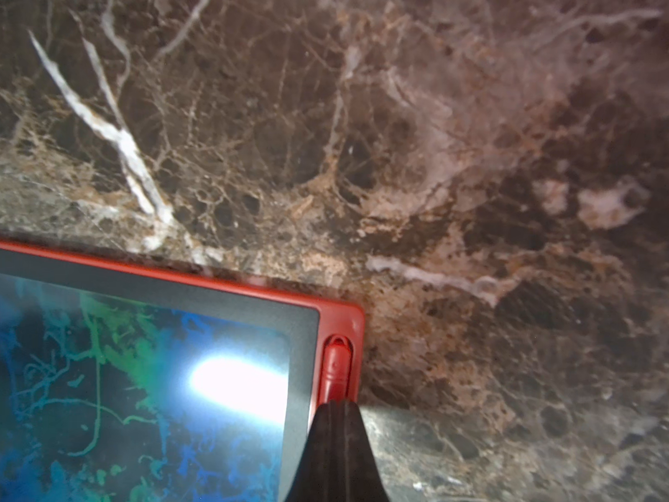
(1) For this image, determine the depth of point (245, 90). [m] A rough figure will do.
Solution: 0.09 m
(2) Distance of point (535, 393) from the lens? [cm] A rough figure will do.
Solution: 9 cm
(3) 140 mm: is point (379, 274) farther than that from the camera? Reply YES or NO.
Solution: NO
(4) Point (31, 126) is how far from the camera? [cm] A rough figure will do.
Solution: 11 cm
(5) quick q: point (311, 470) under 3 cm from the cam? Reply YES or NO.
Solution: NO
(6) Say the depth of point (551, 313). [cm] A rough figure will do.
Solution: 9 cm
